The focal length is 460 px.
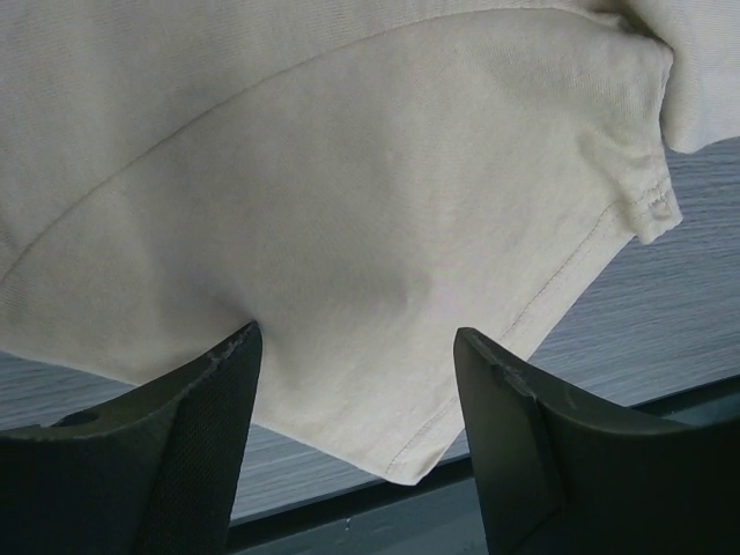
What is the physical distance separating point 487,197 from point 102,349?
0.441 ft

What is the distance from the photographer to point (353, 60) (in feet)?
0.407

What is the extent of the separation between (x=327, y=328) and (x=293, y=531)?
111mm

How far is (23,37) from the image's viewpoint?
0.316ft

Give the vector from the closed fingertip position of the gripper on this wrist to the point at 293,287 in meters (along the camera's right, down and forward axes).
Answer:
(-0.022, -0.016, -0.001)

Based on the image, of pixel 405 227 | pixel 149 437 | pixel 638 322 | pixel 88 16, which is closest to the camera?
pixel 149 437

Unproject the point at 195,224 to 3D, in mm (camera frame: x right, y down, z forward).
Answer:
(-49, -16, 128)

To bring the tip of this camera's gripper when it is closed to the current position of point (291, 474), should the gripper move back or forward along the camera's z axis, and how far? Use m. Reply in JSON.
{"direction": "forward", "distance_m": 0.040}

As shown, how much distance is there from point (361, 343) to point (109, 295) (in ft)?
0.278

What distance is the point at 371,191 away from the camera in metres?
0.144

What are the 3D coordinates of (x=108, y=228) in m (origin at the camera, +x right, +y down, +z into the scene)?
(-0.070, -0.014, 0.119)

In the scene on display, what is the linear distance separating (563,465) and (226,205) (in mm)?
105

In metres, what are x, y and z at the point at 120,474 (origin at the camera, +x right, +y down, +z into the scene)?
(-0.035, 0.027, 0.062)

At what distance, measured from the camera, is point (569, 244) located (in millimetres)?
188

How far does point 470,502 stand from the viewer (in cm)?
25.1

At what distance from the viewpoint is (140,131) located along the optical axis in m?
0.112

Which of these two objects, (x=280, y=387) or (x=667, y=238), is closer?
(x=280, y=387)

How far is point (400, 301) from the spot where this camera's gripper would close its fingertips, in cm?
2.6

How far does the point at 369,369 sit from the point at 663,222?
0.131 metres

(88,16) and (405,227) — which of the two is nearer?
(88,16)

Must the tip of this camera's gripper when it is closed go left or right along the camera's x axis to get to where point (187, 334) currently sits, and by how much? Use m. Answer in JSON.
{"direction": "left", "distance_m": 0.054}

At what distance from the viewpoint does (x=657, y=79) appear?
0.511ft

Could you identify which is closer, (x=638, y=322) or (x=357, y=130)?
(x=357, y=130)

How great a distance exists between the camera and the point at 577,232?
187mm

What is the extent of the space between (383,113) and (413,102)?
10mm

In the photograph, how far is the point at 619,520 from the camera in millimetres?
60

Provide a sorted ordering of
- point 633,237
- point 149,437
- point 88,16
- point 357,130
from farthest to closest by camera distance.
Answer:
point 633,237, point 357,130, point 88,16, point 149,437
